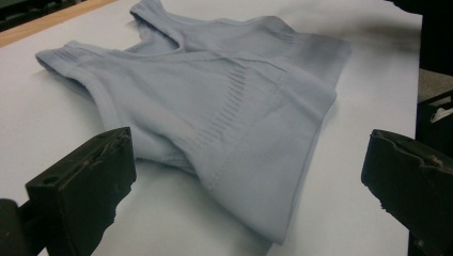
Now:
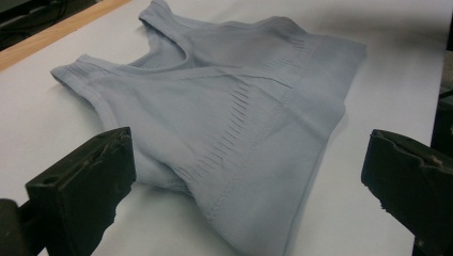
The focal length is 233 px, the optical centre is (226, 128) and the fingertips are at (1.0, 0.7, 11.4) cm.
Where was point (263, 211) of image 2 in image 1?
[265, 183]
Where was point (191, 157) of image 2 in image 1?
[190, 131]
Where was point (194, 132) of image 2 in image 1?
[192, 109]
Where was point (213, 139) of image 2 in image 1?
[211, 115]
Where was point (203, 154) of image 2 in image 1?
[202, 128]
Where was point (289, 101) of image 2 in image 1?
[284, 84]
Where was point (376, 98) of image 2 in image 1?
[364, 89]
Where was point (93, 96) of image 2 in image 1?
[84, 76]
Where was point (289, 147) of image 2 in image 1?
[286, 125]
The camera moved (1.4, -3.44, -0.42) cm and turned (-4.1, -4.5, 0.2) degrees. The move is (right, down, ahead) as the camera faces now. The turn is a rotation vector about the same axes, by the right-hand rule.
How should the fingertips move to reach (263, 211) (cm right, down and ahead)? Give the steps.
Same point in image 1: (265, 183)
Lens distortion: small
With the camera's turn undone = (265, 183) rotated by (4.1, 4.5, -0.2) degrees = (284, 166)
Disparity in y = 166 − 211 = -45 px
Pixels from centre = 166 − 128 = 38 px
Depth = (focal length × move down − pixels from centre × move ahead) / disparity = (233 × (-3.44) − 38 × (-0.42)) / (-45) = (-801.52 − (-15.96)) / (-45) = -785.56 / (-45) = 17.5 cm
Right of the camera = (x − centre x) × depth / focal length = (263 − 226) × 17.5 / 233 = 2.8 cm
Down from the camera = (y − centre y) × depth / focal length = (211 − 128) × 17.5 / 233 = 6.2 cm
From the fingertips = (right, down, depth) − fingertips = (2.8, 6.2, 17.5) − (1.0, 0.7, 11.4) = (1.8, 5.5, 6.1) cm
Is that point where the fingertips would close? no
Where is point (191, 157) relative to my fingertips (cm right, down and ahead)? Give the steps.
Same point in image 1: (190, 131)
Lens distortion: small
With the camera's turn undone = (190, 131) rotated by (4.1, 4.5, -0.2) degrees = (208, 114)
Disparity in y = 114 − 157 = -43 px
Pixels from centre = 114 − 128 = -14 px
Depth = (focal length × move down − pixels from centre × move ahead) / disparity = (233 × (-3.44) − (-14) × (-0.42)) / (-43) = (-801.52 − 5.88) / (-43) = -807.4 / (-43) = 18.8 cm
Right of the camera = (x − centre x) × depth / focal length = (191 − 226) × 18.8 / 233 = -2.8 cm
Down from the camera = (y − centre y) × depth / focal length = (157 − 128) × 18.8 / 233 = 2.3 cm
From the fingertips = (right, down, depth) − fingertips = (-2.8, 2.3, 18.8) − (1.0, 0.7, 11.4) = (-3.8, 1.6, 7.4) cm
Is that point where the fingertips would close? no
